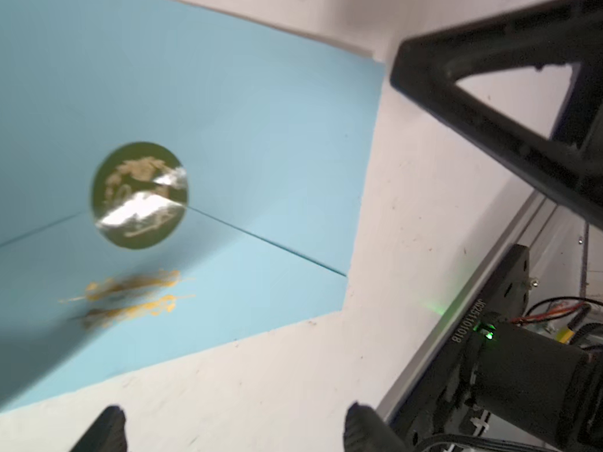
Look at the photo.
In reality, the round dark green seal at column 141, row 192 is 0.029 metres wide.
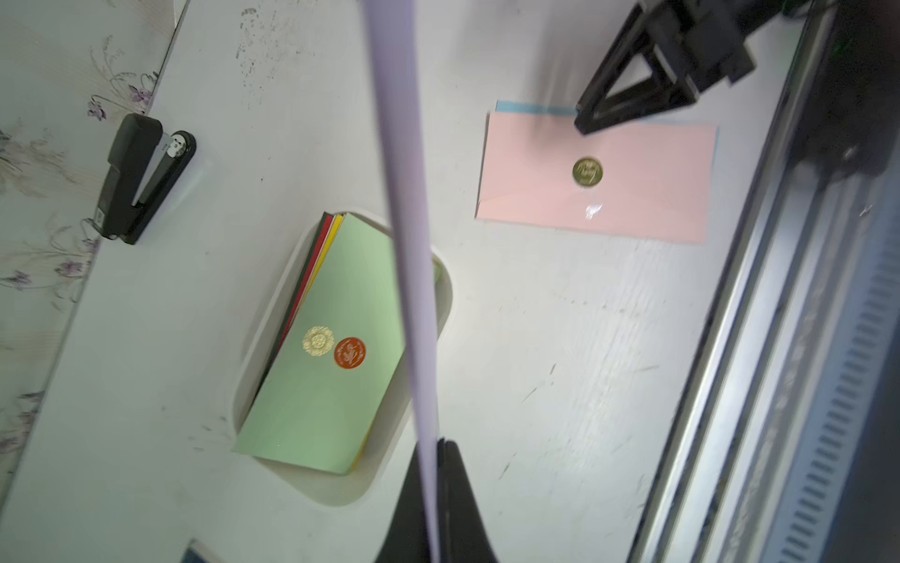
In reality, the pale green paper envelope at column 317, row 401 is 0.103 metres wide.
